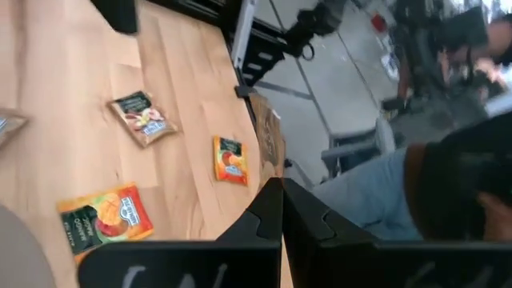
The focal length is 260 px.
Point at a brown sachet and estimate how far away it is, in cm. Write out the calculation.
Pixel: (141, 114)
Endpoints: (126, 96), (159, 138)
Apparent size = sqrt((159 - 126)^2 + (138 - 96)^2) = 53 px
Physical size ≈ 7.2 cm
Distance from the camera = focal length * physical size / apparent size = 260 * 7.2 / 53 = 35.3 cm
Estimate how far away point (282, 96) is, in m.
2.251
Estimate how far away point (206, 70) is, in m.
0.485
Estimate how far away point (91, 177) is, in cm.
28.3
